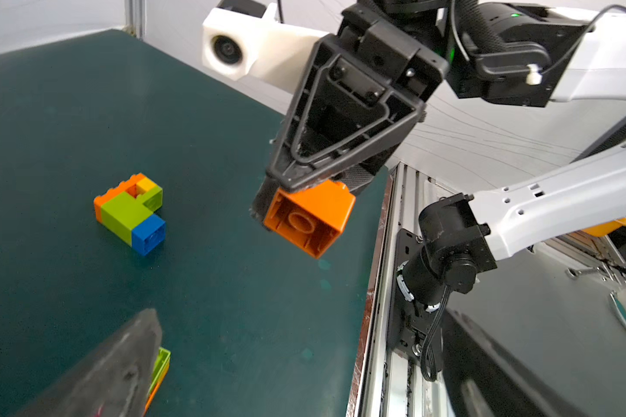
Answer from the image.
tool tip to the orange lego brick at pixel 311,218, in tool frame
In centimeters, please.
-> 0.3 cm right, 1.7 cm up, 3.3 cm forward
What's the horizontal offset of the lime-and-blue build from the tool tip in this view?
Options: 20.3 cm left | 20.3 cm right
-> 20.3 cm left
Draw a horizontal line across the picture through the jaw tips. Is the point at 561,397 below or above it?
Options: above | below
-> below
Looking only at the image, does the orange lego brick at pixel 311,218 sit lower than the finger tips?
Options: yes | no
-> no
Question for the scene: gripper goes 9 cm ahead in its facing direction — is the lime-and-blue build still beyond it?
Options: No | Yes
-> Yes
